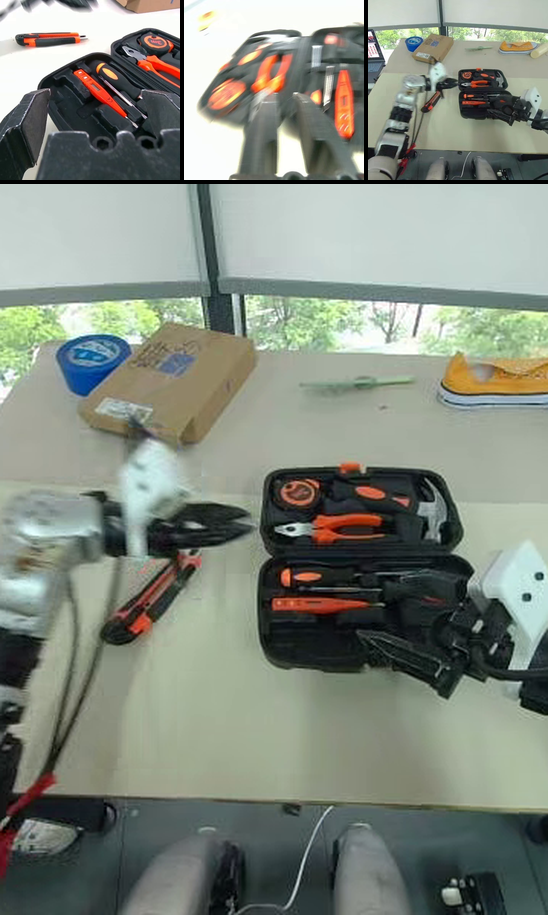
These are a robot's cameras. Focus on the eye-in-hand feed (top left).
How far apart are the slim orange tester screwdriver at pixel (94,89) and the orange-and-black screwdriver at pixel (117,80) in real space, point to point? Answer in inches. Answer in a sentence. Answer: The direct distance between the slim orange tester screwdriver at pixel (94,89) and the orange-and-black screwdriver at pixel (117,80) works out to 1.5 inches.
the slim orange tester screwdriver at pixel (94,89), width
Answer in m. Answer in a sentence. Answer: The real-world width of the slim orange tester screwdriver at pixel (94,89) is close to 0.018 meters.
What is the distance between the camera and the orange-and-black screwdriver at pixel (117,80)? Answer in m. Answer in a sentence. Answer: From where the picture was taken, the orange-and-black screwdriver at pixel (117,80) is about 0.225 meters away.
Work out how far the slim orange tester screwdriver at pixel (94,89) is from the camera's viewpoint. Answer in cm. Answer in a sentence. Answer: The slim orange tester screwdriver at pixel (94,89) has a depth from the camera of 21.6 centimeters.
